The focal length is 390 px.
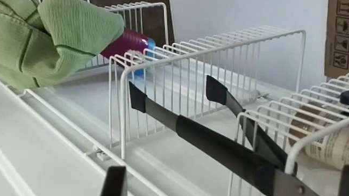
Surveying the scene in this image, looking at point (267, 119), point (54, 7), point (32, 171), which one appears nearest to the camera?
point (267, 119)

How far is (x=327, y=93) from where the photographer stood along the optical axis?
1.082 feet

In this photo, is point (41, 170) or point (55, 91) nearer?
point (41, 170)

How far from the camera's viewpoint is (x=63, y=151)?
46.7 centimetres

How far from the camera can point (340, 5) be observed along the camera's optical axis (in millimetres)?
1126

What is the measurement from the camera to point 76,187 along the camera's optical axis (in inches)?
15.65

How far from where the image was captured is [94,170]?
1.405ft

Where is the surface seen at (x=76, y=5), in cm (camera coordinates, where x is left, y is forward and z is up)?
(14.4, 58.7, 13.4)

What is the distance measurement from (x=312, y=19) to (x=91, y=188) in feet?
3.307

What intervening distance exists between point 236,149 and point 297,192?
6.0cm

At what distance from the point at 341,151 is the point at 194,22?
1.396m

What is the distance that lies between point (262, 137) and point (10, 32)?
0.423 meters

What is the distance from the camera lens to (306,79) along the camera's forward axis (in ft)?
4.211

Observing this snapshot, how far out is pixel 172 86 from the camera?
2.228 ft

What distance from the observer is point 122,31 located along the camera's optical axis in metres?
0.706

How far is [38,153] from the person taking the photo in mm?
463

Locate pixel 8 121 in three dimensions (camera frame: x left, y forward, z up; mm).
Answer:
(237, 553, -33)

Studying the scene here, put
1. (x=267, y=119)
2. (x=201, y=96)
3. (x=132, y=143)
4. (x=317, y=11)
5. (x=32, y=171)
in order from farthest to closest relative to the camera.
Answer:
(x=317, y=11) → (x=201, y=96) → (x=132, y=143) → (x=32, y=171) → (x=267, y=119)

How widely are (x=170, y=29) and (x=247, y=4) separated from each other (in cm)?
48.3

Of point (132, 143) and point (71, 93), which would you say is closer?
point (132, 143)

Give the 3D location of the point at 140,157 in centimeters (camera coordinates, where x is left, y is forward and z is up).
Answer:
(4.2, 46.9, -7.1)

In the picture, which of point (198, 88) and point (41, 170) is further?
point (198, 88)

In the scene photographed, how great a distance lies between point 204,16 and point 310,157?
131.0 centimetres
